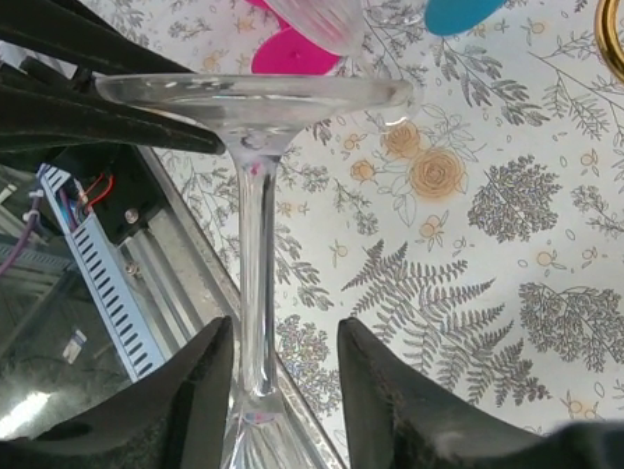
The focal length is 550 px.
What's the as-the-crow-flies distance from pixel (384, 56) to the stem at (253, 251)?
35.8cm.
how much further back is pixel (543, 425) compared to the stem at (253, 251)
21.3cm.
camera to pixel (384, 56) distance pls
45.1cm.
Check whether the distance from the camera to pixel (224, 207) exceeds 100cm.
Nope.
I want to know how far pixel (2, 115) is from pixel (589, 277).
35.2cm.
